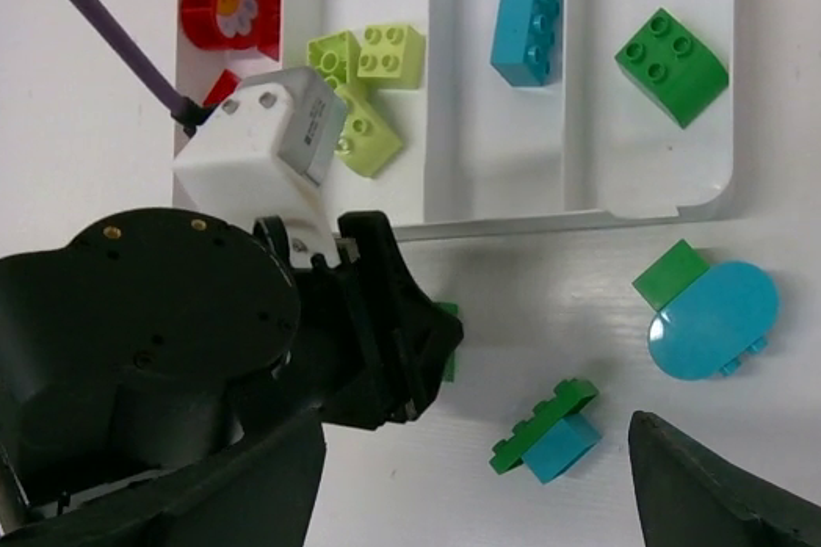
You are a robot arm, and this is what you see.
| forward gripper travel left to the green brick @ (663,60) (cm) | 21.8 |
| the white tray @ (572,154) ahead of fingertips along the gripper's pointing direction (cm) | 20.4 |
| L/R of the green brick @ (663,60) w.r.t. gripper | right |
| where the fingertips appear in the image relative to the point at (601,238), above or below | below |
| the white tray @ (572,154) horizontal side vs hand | right |
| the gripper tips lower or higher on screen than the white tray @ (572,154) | lower |
